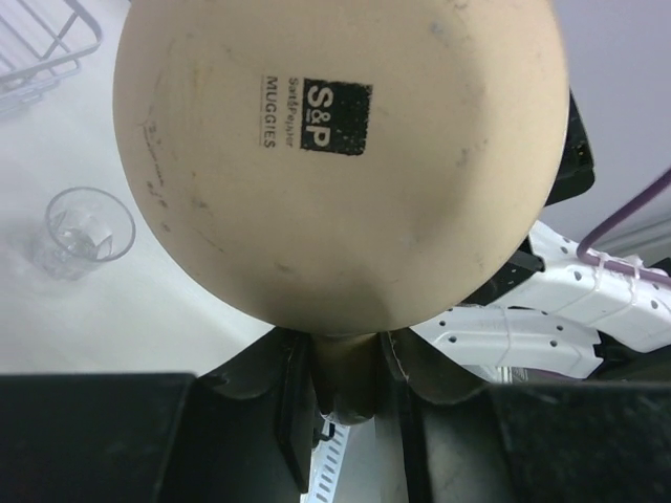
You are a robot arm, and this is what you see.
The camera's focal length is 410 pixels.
the spot at pixel column 386, row 85 distance from viewpoint - 2.5 inches
the spot at pixel column 20, row 358 vs the spot at pixel column 341, row 169 closest - The spot at pixel column 341, row 169
d(the spot at pixel column 386, row 85, the spot at pixel column 223, row 103) - 1.0 inches
